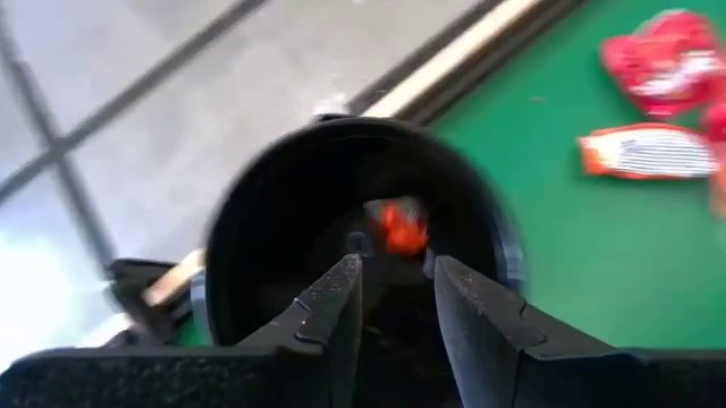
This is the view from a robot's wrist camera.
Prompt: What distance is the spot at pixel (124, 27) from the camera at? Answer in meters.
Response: I'd estimate 1.471 m.

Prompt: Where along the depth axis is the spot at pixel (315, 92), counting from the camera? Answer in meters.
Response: Approximately 1.250 m.

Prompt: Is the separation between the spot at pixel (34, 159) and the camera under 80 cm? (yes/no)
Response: No

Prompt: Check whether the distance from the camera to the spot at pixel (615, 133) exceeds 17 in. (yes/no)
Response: No

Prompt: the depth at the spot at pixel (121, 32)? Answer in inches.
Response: Somewhere near 57.8 in.

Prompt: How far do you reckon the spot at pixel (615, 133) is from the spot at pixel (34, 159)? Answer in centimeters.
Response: approx 187.1 cm

